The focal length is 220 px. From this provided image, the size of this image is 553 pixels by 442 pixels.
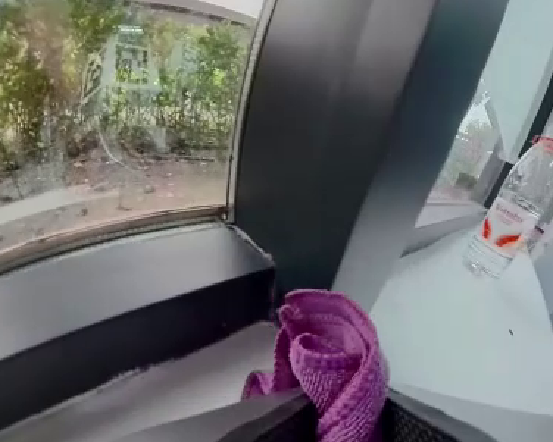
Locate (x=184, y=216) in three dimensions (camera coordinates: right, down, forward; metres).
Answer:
(-0.073, -0.005, 0.185)

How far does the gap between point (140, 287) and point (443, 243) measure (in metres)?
0.51

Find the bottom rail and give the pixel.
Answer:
(66,342)

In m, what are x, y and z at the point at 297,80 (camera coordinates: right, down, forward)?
(0.007, -0.073, 0.112)

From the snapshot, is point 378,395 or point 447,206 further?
point 447,206

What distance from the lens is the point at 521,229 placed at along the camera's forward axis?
0.744 ft

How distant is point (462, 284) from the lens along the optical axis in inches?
9.87

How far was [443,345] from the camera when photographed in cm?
14.4

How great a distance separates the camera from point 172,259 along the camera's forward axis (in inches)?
5.48

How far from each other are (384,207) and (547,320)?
18.29 inches

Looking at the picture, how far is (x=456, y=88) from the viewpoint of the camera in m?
0.08

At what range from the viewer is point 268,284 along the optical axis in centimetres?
14.9

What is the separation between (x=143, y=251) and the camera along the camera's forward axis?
0.14 meters

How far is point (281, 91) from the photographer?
0.12 metres

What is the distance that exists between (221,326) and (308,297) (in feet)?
0.24

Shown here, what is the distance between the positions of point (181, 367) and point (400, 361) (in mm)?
160

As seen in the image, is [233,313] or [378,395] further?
[233,313]

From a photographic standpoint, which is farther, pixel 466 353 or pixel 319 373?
pixel 466 353

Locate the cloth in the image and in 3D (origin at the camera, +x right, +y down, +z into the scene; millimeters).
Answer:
[339,386], at (19, 59, 62)
